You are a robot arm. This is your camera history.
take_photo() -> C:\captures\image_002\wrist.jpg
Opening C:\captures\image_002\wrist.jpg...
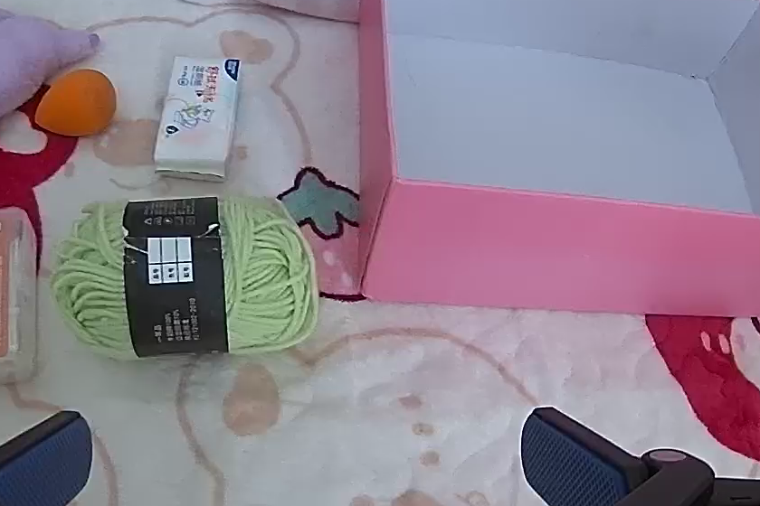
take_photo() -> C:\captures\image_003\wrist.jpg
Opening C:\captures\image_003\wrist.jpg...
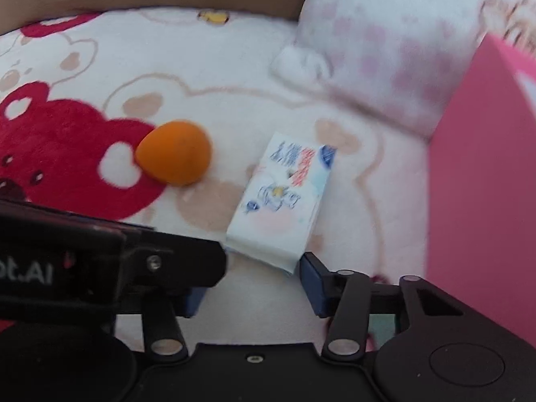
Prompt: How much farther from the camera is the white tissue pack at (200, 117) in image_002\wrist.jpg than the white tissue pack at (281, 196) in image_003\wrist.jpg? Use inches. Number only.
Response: 9

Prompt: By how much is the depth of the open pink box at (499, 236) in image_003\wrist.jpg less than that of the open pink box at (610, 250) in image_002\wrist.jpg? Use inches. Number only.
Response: 8

